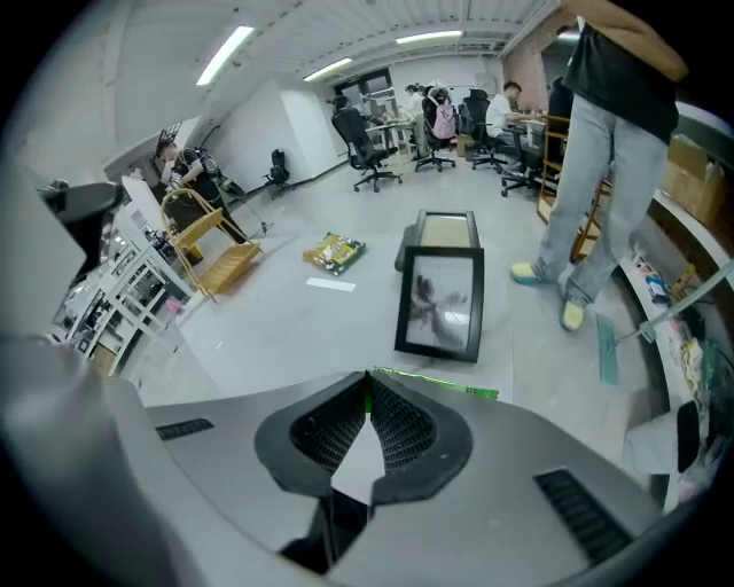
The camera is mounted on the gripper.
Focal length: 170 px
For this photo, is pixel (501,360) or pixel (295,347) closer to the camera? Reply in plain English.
Pixel (501,360) is the nearer one.
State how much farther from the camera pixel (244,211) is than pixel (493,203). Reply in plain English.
Depth difference is 197.4 cm.
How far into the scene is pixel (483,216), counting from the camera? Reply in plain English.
Estimated at 118.4 cm.
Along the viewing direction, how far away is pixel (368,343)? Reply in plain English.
The depth is 26.1 cm.
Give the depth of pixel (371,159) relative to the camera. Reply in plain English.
Roughly 175.1 cm from the viewpoint.
